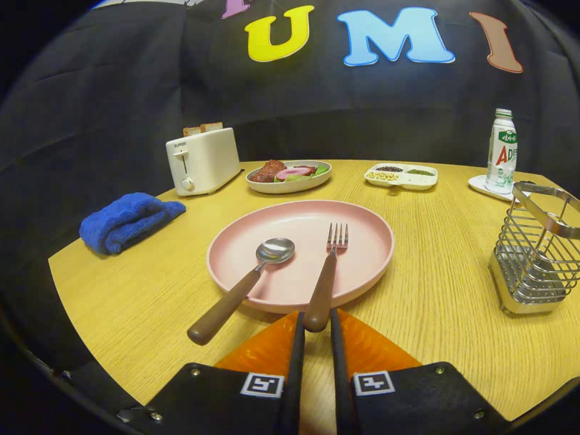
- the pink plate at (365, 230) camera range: 11.4 inches
